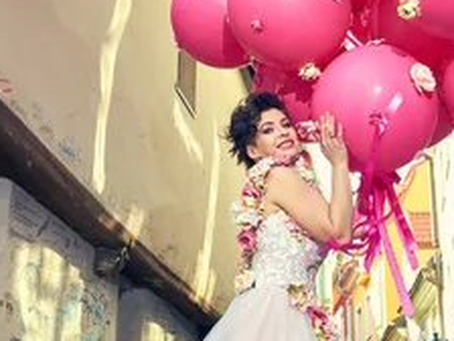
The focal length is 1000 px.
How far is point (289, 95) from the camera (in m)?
3.91
